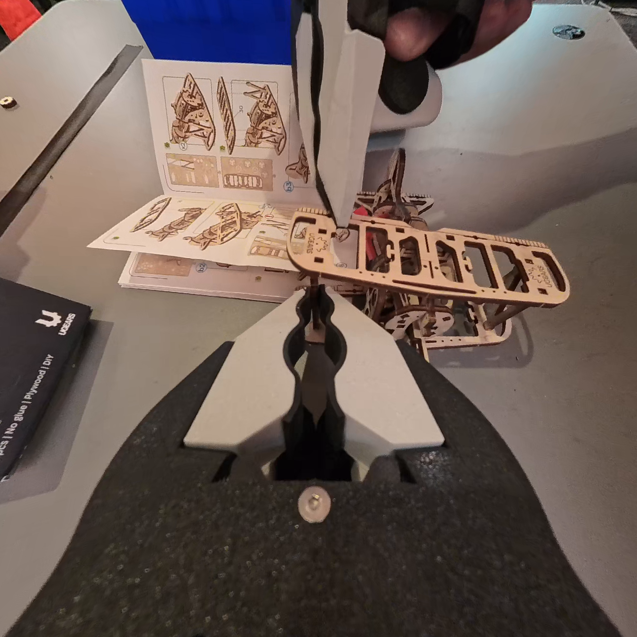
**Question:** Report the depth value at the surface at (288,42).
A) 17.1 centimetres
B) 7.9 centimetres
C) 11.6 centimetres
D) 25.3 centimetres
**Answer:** D)

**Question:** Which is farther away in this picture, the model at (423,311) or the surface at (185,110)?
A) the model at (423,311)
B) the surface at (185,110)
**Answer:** B)

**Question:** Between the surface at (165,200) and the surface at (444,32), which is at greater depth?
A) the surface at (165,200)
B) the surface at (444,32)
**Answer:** A)

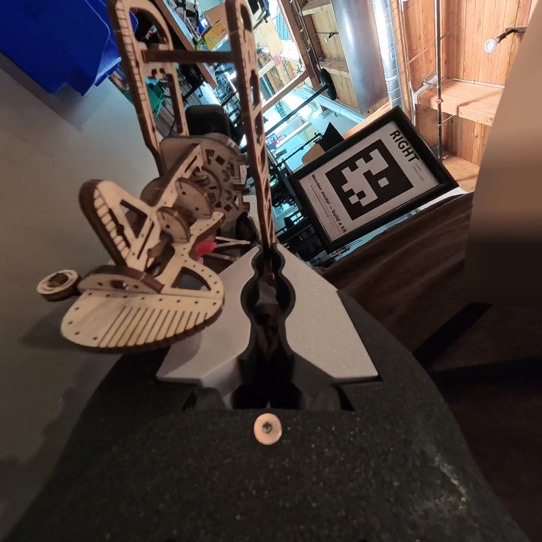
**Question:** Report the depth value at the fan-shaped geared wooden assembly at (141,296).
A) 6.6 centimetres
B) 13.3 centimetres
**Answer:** A)

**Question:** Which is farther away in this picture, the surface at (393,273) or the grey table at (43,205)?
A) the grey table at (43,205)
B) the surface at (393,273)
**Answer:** B)

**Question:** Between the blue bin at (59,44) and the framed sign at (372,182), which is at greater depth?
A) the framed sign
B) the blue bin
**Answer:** A)

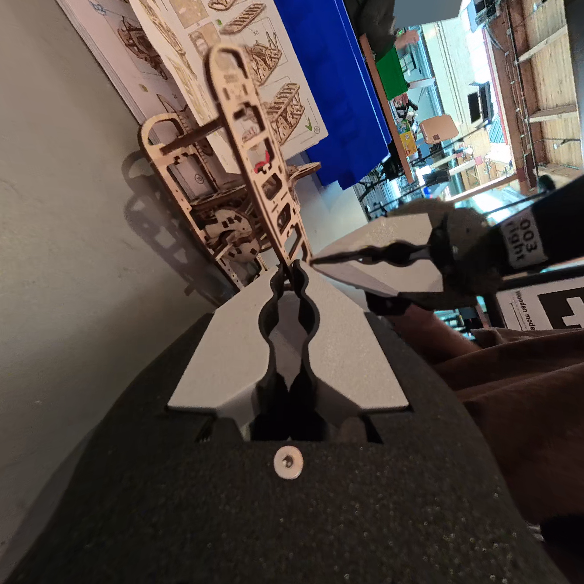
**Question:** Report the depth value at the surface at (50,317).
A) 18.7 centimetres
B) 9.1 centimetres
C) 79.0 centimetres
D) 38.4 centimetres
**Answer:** B)

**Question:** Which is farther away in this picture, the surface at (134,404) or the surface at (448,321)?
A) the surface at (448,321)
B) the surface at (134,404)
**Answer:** A)

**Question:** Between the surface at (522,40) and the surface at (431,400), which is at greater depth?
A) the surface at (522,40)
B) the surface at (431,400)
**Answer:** A)

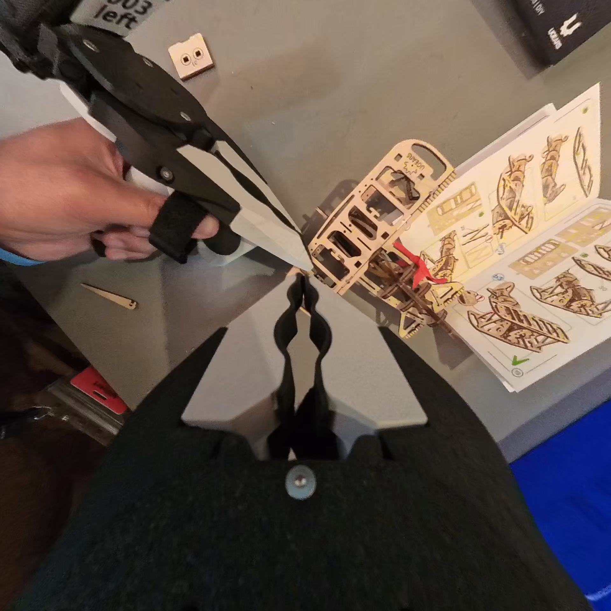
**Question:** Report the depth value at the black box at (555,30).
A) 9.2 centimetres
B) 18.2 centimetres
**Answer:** B)

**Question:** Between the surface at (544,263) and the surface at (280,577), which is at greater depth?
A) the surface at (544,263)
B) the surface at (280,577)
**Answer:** A)

